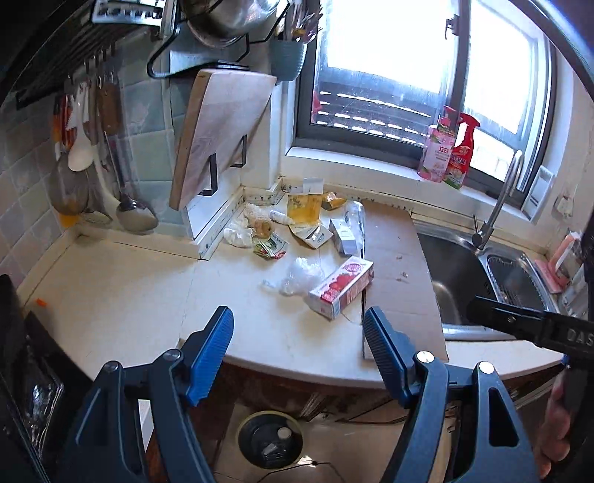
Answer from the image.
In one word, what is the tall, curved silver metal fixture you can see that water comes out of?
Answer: Faucet
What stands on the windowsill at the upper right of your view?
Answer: Two spray bottles
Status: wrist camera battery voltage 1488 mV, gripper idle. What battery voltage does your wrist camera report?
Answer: My wrist camera reports a battery voltage of 1488 mV.
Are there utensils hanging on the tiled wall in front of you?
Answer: Yes, there are
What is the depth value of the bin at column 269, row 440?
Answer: Estimated at 695 millimetres.
